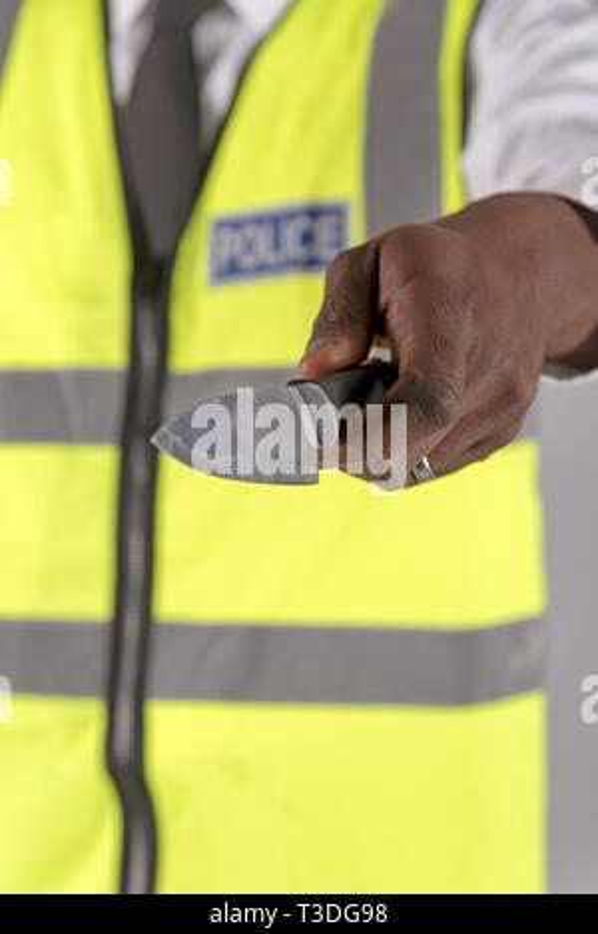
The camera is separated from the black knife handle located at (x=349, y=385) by 0.730 meters.
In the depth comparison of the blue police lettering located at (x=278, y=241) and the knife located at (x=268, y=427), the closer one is the knife.
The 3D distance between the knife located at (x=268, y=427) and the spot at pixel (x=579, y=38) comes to 0.539 meters.
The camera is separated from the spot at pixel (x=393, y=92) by 1.158 meters.
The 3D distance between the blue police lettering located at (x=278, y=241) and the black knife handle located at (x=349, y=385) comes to 0.460 meters.
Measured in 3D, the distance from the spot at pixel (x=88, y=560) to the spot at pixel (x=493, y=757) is 0.331 meters.
